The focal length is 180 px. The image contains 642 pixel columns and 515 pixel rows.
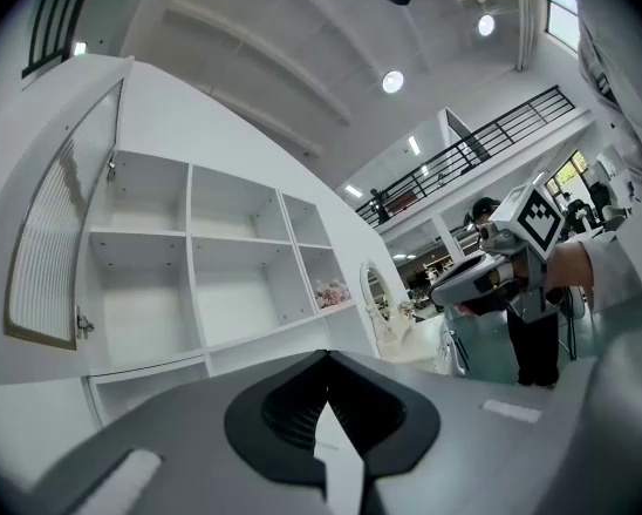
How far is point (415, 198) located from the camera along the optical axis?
158.77 inches

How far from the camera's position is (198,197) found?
2.195 ft

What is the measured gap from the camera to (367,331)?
83.2 centimetres

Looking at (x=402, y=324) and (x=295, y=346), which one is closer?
(x=295, y=346)

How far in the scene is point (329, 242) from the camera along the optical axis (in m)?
0.95

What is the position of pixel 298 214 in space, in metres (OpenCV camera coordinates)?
(-0.136, -0.260, 1.040)

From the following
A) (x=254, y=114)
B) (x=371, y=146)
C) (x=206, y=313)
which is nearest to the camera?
(x=206, y=313)

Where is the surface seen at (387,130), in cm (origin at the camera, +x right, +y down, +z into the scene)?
(176.8, -347.0, 410.4)

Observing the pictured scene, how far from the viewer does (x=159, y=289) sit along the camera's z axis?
476 millimetres

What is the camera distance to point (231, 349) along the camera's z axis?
57.1 centimetres

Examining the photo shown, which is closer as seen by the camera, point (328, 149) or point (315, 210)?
point (315, 210)

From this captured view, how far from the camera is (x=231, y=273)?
0.71 m

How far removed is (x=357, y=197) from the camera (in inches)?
243.67

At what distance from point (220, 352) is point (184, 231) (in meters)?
0.43

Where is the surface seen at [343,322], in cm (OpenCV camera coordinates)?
(12.2, 34.5, 90.0)

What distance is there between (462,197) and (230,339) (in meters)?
4.40

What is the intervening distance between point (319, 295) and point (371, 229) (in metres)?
1.95

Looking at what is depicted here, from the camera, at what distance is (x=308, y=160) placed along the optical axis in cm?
506.1

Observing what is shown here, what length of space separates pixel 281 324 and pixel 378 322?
0.93 meters

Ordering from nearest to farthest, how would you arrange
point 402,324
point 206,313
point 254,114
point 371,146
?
point 206,313, point 402,324, point 254,114, point 371,146

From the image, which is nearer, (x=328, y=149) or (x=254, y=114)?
(x=254, y=114)

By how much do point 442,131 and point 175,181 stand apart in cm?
675.0

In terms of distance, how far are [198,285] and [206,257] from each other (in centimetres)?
12.6
